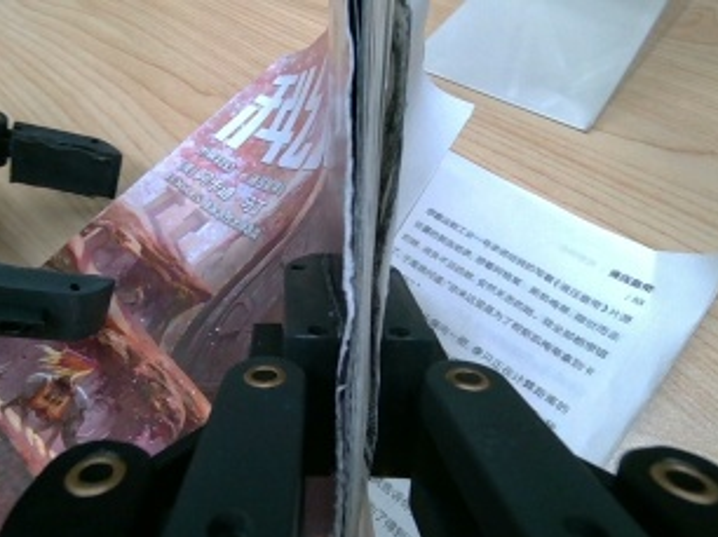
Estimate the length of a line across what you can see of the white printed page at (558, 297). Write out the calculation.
Physical span ≈ 9.5 cm
Endpoints: (414, 204), (666, 367)
Apparent span = √((666 - 414)² + (367 - 204)²) = 300 px
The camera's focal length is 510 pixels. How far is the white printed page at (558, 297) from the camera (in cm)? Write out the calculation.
Distance = focal length · physical span / apparent span = 510 · 9.5 / 300 = 16.1 cm
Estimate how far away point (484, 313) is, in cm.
16.7
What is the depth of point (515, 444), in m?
0.059
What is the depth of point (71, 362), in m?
0.177
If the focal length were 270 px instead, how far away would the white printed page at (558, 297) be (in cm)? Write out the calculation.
Distance = focal length · physical span / apparent span = 270 · 9.5 / 300 = 8.6 cm
